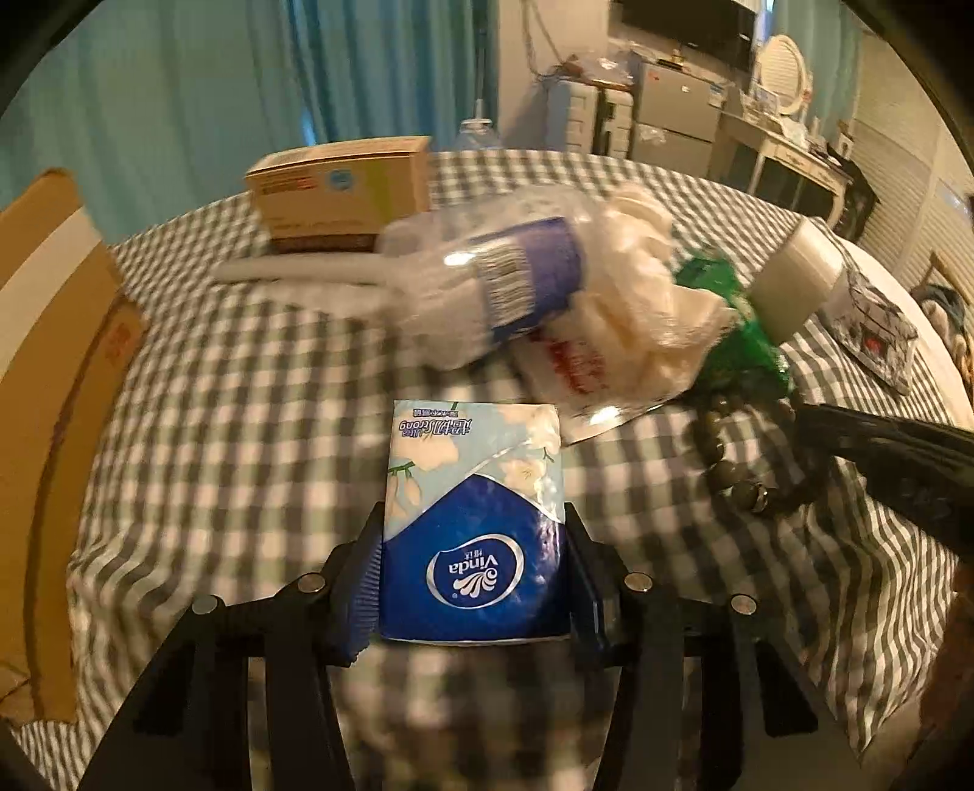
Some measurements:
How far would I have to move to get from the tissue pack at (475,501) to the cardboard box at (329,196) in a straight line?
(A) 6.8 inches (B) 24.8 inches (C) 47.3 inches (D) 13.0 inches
A
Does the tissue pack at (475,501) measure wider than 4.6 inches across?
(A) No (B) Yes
A
